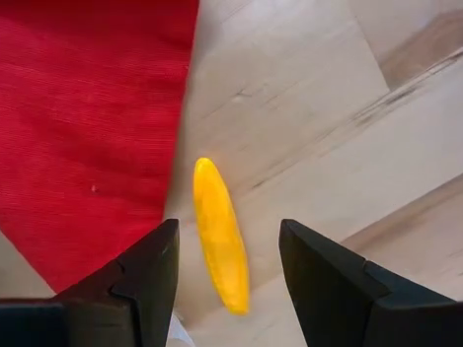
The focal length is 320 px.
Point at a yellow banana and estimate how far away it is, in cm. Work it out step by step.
Location: (220, 237)
Endpoints: (201, 241), (239, 231)
Size in pixels = √((239 - 201)² + (241 - 231)²) = 39 px
True size ≈ 1.5 cm
Distance = focal length · true size / size in pixels = 320 · 1.5 / 39 = 12.3 cm
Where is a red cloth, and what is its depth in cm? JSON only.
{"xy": [37, 83], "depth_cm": 10.4}
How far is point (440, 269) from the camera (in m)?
0.136
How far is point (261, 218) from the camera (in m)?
0.127
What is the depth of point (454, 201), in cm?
12.6
